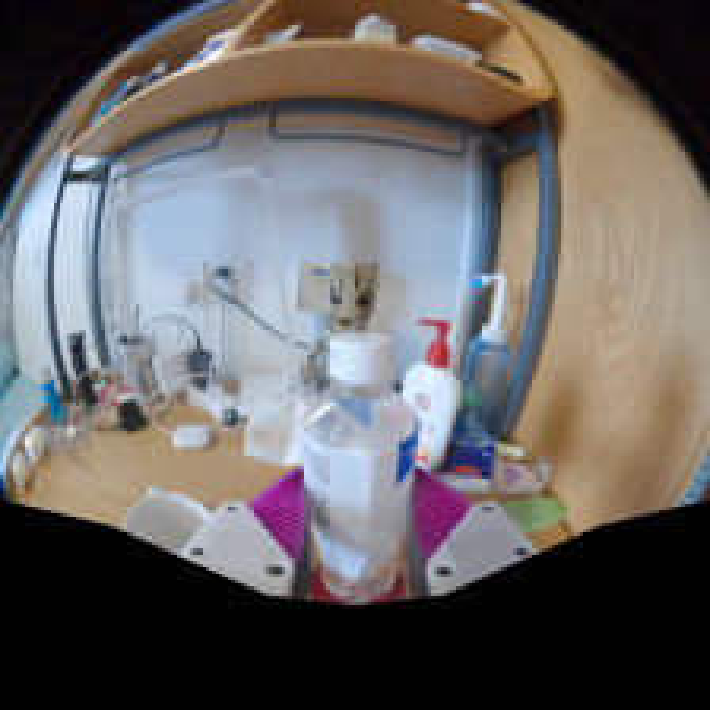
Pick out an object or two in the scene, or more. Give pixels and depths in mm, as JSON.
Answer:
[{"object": "white screw cap", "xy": [362, 359], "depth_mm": 95}, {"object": "long nozzle", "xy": [492, 324], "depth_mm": 388}, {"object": "red label", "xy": [432, 397], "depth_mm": 330}]

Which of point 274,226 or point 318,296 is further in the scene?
point 318,296

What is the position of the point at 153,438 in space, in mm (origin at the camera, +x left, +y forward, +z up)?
(346, 358, -146)

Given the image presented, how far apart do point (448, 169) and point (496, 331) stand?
36.1 cm

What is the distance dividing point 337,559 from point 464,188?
63.2cm

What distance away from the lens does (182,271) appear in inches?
19.28

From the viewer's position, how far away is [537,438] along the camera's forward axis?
1.145 ft

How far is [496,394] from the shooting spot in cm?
40.2

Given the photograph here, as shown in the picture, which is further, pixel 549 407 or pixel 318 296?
pixel 318 296

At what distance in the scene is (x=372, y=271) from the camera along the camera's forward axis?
1.210ft

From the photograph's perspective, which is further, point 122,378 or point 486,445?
point 122,378

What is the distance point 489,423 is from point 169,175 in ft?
2.727

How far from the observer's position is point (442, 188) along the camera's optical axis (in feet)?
1.569

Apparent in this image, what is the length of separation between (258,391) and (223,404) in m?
0.089

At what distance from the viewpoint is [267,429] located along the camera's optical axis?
1.165ft

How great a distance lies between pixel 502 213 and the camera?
17.27 inches

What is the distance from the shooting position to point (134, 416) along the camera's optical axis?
368 millimetres

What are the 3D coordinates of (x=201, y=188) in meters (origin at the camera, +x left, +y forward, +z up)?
(0.327, 0.434, 0.347)
